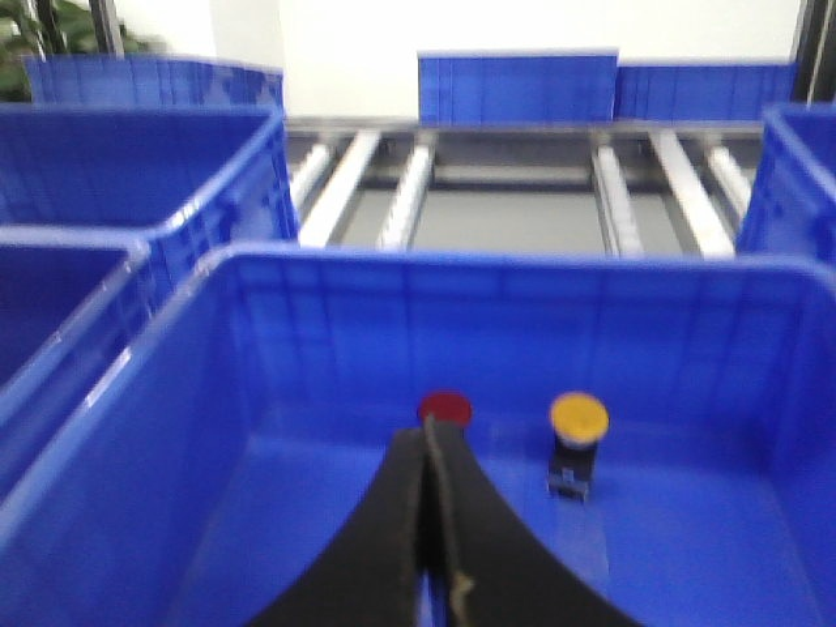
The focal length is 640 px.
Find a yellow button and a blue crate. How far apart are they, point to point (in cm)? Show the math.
Yellow button: pixel (579, 414), depth ≈ 43.6 cm
Blue crate: pixel (555, 88), depth ≈ 142.1 cm
Offset across the image ≈ 57.7 cm
Depth offset = 142.1 - 43.6 = 98.5 cm
Total distance = √(offset across the image² + depth offset²) = √(57.7² + 98.5²) = 114.2 cm
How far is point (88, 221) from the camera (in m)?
0.879
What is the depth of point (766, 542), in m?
0.437
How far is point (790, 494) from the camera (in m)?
0.443
